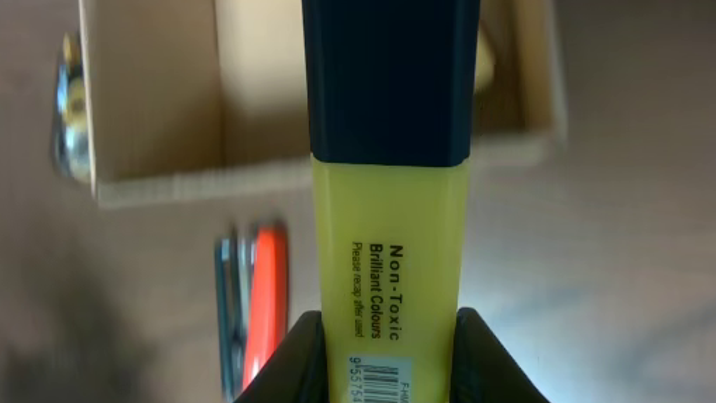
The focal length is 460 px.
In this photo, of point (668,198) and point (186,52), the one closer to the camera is point (668,198).
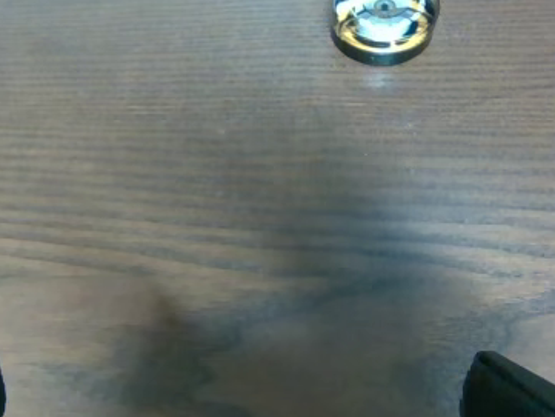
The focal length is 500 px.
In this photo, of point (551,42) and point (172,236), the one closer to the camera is point (172,236).
